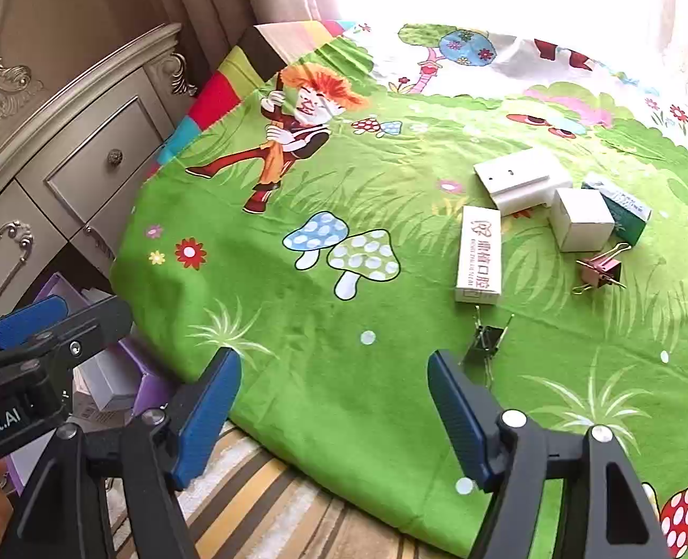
Question: If I'm looking through this camera, how far away is point <315, 541>?
Answer: 126 mm

Question: What's the camera depth reading for point <369, 241>?
Answer: 258 mm

Question: Where along the depth axis is point <372, 251>, counting from the camera?
Answer: 251 mm

Question: How far off is point <492, 281> from whoever took this picture?
Answer: 199 mm

Question: Please compare point <71, 252> and point <246, 207> and say which is nearer to the camera.
Answer: Point <246, 207>

Question: What distance separates point <353, 423> from the camera?
Answer: 180 mm

